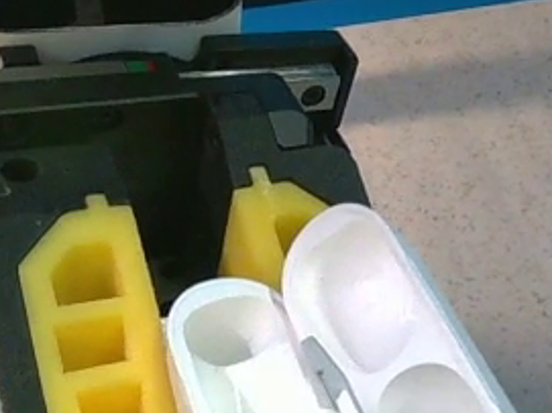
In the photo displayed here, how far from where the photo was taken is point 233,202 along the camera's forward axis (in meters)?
0.145

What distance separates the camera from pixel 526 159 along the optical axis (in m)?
0.531

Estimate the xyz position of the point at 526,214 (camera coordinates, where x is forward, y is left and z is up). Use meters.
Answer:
(0.493, -0.159, -0.005)

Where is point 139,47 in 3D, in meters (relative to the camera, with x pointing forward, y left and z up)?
(0.165, 0.027, 0.032)

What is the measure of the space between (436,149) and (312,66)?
1.247ft

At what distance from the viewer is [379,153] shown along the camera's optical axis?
54.6 cm

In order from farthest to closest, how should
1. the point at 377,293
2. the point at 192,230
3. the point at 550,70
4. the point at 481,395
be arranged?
the point at 550,70
the point at 192,230
the point at 377,293
the point at 481,395

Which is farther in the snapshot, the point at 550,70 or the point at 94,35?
the point at 550,70

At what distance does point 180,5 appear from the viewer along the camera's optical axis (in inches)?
5.46

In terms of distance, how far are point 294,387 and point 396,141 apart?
17.63 inches

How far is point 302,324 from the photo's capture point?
0.413ft

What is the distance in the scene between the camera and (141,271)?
13.2 centimetres

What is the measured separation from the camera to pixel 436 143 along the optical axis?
55.0 cm

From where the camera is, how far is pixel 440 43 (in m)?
0.641

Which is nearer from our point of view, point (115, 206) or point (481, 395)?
point (481, 395)

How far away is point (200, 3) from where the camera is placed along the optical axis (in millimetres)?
139

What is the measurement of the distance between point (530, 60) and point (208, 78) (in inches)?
20.31

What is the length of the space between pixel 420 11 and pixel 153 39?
1.864 feet

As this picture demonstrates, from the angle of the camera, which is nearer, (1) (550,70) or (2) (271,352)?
(2) (271,352)

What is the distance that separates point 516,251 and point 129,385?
15.17 inches

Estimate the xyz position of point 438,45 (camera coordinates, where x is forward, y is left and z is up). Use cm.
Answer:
(63.9, -13.3, 13.1)

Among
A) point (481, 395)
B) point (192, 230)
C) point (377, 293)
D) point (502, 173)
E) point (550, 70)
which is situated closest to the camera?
point (481, 395)

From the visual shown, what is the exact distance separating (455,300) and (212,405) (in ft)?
1.147
